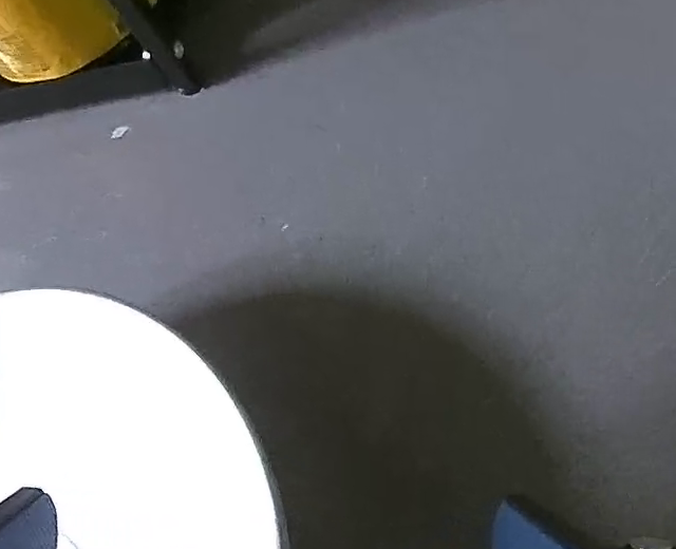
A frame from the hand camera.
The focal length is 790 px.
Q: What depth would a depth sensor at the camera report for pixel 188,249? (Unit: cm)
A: 30.7 centimeters
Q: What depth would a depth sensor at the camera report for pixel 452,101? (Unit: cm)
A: 30.0 centimeters
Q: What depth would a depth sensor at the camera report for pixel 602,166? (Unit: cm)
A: 27.2 centimeters
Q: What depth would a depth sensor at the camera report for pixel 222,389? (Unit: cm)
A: 22.4 centimeters
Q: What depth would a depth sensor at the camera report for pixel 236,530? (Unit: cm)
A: 23.2 centimeters
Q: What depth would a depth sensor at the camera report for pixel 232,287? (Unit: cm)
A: 29.5 centimeters
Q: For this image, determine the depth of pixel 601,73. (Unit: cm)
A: 28.6 centimeters
